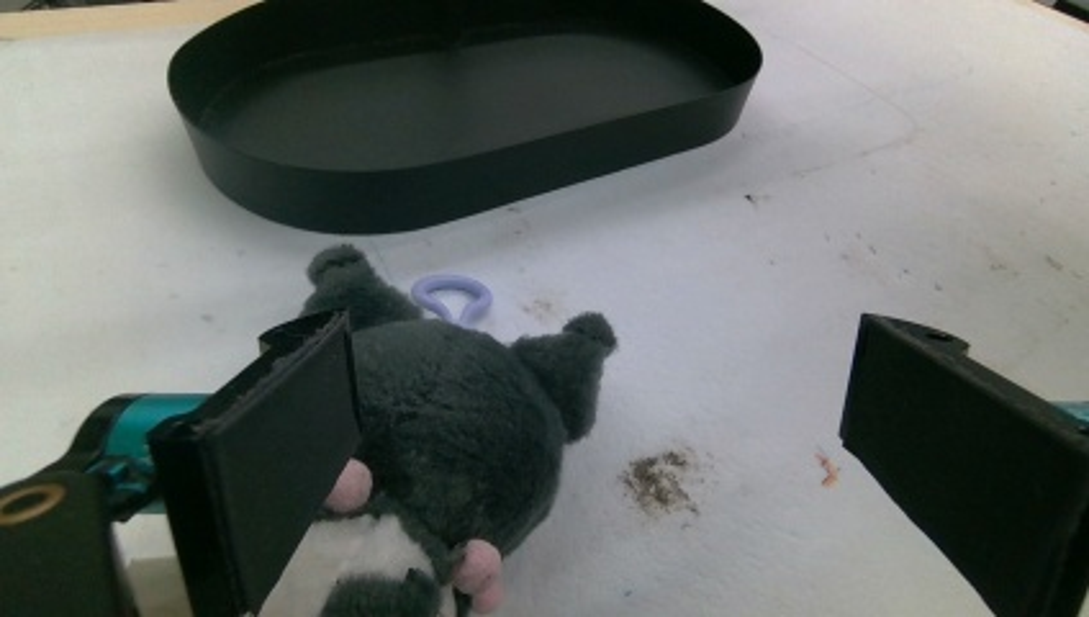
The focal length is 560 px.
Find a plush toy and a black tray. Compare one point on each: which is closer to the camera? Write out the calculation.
Plush toy: at (479, 404), depth ~ 11.9 cm
Black tray: at (386, 114), depth ~ 27.3 cm
Depths: 11.9 < 27.3
Closer: plush toy
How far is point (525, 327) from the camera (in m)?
0.20
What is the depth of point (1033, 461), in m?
0.06
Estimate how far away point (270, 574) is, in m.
0.07
